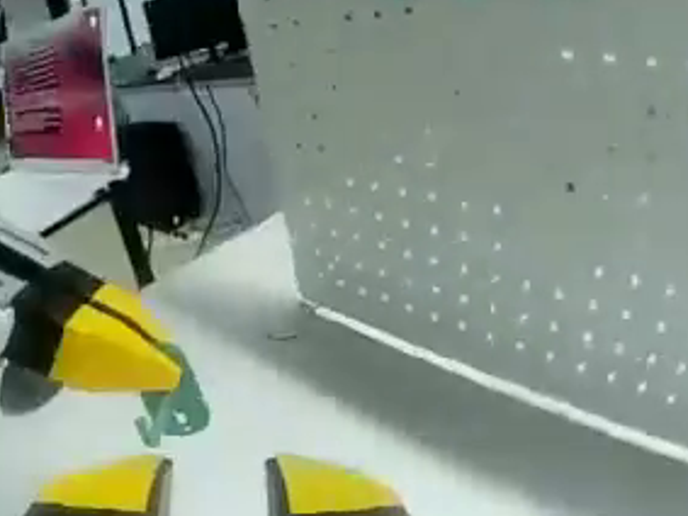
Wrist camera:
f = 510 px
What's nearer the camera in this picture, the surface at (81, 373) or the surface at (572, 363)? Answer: the surface at (81, 373)
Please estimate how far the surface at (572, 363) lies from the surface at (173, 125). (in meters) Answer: 2.570 m
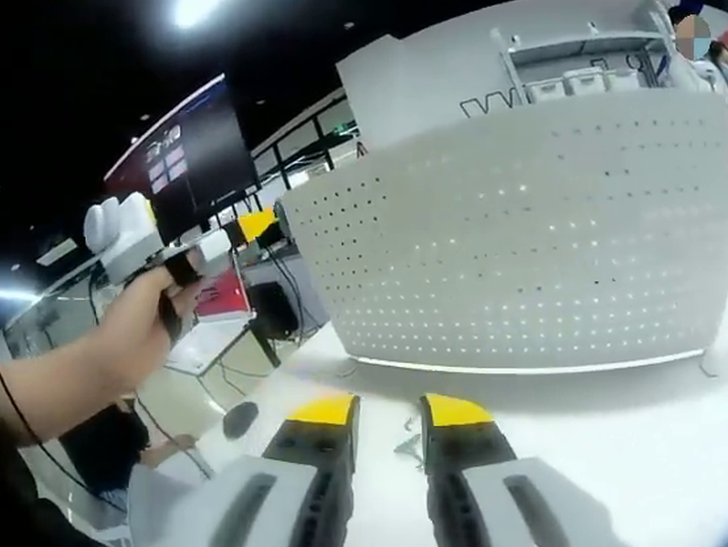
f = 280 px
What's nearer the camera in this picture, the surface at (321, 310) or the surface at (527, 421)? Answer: the surface at (527, 421)
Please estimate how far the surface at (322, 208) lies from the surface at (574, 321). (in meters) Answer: 0.411 m
